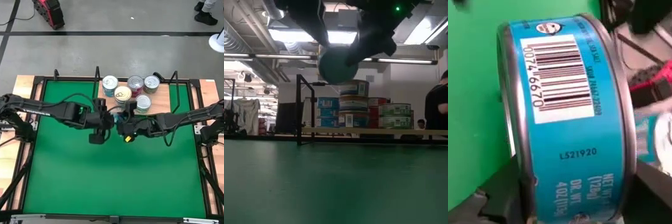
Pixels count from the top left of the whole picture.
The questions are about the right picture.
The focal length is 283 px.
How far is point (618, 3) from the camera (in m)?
0.534
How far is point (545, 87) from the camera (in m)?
0.081
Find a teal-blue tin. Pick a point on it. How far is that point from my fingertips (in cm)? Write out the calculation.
Where the fingertips would meet: pixel (571, 167), depth ~ 10.9 cm
Teal-blue tin: pixel (567, 114), depth ~ 8.0 cm
Ahead = object depth - fingertip depth = 8.0 - 10.9 = -2.9 cm
Right of the fingertips ~ -0.4 cm
Down from the fingertips ~ -2.0 cm
Total distance = sqrt(ahead**2 + right**2 + down**2) = sqrt((-2.9)**2 + (-0.4)**2 + (-2.0)**2) = 3.5 cm
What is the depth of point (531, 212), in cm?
8.6
